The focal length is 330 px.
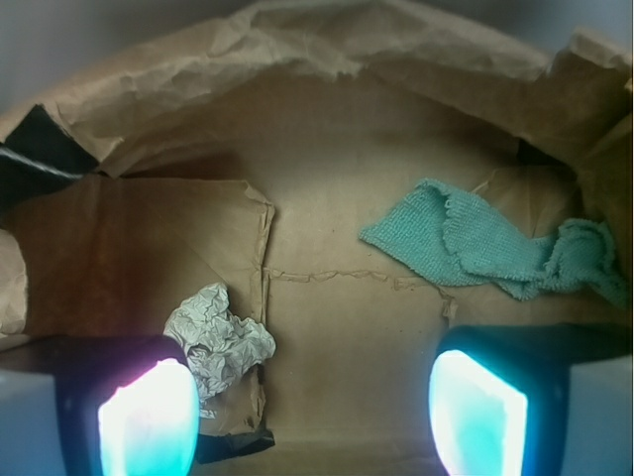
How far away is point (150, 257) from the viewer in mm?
195

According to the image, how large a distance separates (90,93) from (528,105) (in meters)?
0.147

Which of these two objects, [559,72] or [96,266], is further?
[96,266]

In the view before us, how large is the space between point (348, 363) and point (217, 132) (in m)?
0.150

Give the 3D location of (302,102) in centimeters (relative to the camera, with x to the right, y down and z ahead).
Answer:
(0.1, -7.3, 17.0)

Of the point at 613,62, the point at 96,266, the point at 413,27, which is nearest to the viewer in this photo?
the point at 613,62

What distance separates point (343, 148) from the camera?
184 mm

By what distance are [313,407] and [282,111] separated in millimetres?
168

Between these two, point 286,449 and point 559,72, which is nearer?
point 559,72

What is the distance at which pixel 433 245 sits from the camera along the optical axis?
17.0cm

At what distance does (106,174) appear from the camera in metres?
0.174

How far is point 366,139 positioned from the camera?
0.182m

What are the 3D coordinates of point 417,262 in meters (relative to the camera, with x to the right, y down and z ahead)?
(0.062, 0.010, 0.174)

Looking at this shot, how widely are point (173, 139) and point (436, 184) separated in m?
0.137

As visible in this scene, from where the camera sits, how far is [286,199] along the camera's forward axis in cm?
19.0

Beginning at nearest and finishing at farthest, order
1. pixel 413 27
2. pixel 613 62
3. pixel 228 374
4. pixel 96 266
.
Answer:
pixel 613 62 → pixel 413 27 → pixel 228 374 → pixel 96 266

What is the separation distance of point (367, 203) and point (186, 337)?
11.9 centimetres

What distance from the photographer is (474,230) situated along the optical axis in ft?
0.525

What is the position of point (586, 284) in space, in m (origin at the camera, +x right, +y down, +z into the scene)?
(0.134, 0.019, 0.142)

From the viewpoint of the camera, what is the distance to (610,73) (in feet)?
0.257

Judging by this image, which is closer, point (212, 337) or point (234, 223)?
point (212, 337)

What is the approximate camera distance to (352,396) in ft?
0.617

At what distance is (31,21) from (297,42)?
0.242m
